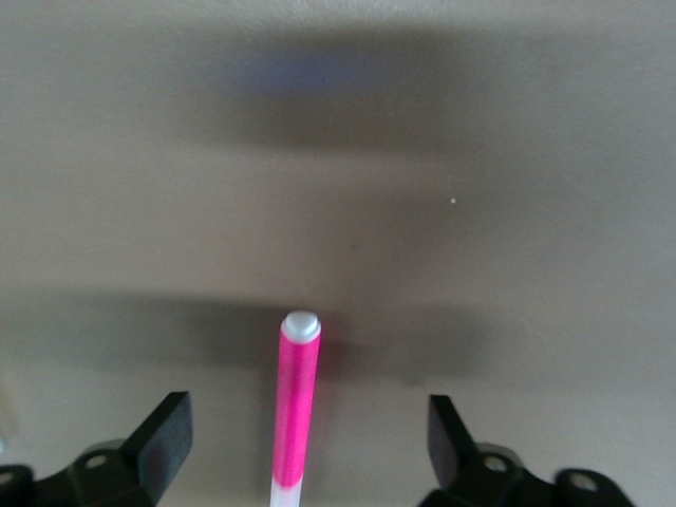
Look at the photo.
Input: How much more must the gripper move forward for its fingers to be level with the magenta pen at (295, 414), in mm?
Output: 14 mm or so.
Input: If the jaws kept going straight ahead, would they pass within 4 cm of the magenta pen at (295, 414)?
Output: yes
